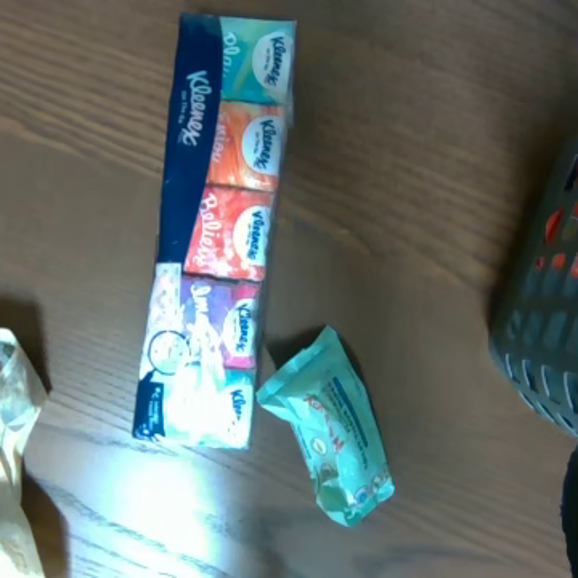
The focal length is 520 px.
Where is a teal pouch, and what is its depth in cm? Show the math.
Pixel: (313, 394)
Endpoints: (292, 359), (377, 505)
Size in pixels = √((377 - 292)² + (505 - 359)²) = 169 px
Real size ≈ 11.5 cm
Depth = focal length × real size / size in pixels = 520 × 11.5 / 169 = 35.4 cm
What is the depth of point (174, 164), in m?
0.319
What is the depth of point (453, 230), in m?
0.381
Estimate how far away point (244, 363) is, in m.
0.323
